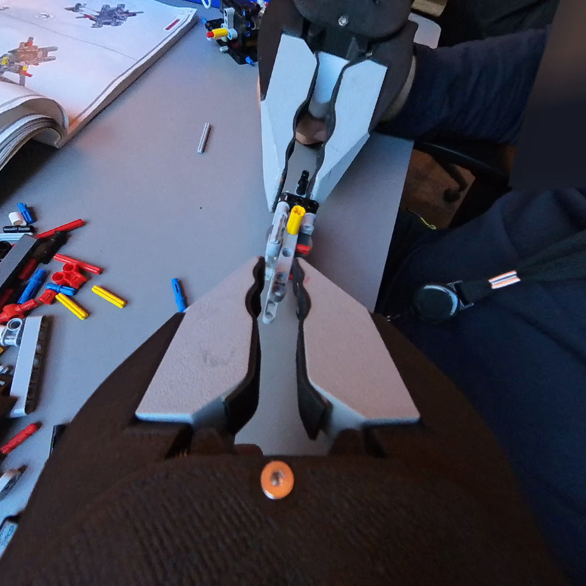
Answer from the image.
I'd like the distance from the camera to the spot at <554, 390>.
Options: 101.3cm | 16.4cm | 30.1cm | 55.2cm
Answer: 16.4cm
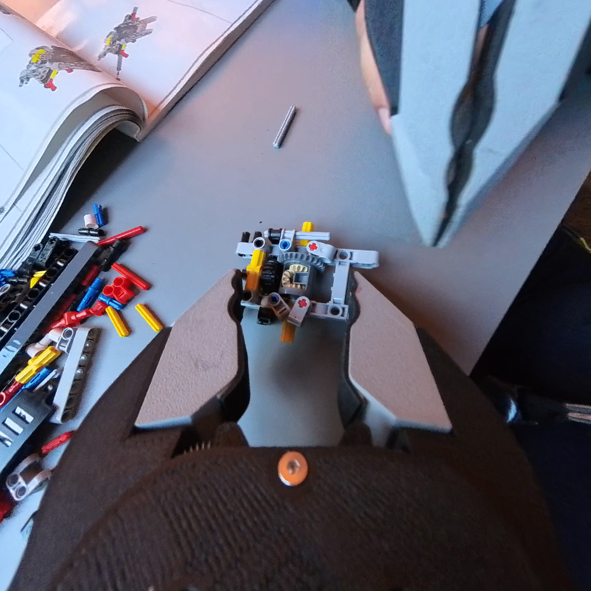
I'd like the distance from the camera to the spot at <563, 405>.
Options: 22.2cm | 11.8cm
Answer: 11.8cm
